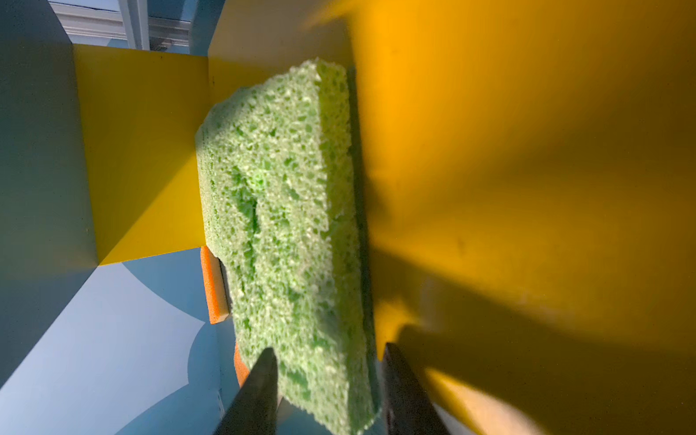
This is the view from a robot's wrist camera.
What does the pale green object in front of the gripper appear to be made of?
Porous foam
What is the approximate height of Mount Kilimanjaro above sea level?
Mount Kilimanjaro rises to approximately 5,895 metres above sea level.
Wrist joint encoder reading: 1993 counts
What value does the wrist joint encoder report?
1993 counts
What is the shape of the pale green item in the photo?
It is roughly a flat rectangular block.
Estimate the camera's range to point (341, 276). Reply in plain English.
3.6 inches, roughly.
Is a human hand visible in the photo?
No, it is not.
For this image, determine the depth of the green sponge near (287, 223). Reply in plain English.
The green sponge near (287, 223) sits about 4.3 inches away.
Find the depth of point (82, 430). Reply in plain English.
Depth: 22.1 inches.
